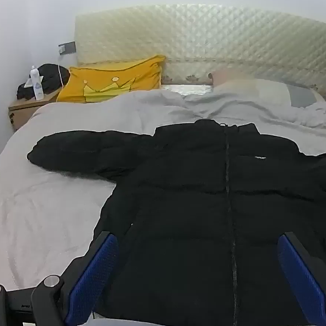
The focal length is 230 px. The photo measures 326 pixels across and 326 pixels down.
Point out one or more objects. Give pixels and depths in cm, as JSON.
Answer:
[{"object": "yellow pillow", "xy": [113, 81], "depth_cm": 123.2}]

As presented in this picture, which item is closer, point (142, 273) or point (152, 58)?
point (142, 273)

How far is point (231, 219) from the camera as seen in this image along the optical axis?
1.481 feet

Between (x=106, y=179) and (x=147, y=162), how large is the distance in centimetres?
13.4

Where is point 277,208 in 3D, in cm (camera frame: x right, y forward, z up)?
(26.4, 47.5, -10.4)

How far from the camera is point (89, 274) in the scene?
0.08 meters

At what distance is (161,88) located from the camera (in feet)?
4.30

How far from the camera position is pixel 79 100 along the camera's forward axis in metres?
1.18

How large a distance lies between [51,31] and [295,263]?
1896mm

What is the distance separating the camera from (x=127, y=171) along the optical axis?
62.6 cm

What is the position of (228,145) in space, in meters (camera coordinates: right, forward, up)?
(0.205, 0.696, 0.058)

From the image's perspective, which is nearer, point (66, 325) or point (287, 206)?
point (66, 325)

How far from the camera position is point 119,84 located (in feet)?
3.95

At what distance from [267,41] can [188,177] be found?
43.51 inches

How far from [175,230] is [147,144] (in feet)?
1.06

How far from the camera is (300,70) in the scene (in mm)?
1181

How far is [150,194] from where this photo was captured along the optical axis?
0.54 m

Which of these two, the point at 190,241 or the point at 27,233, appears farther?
the point at 27,233
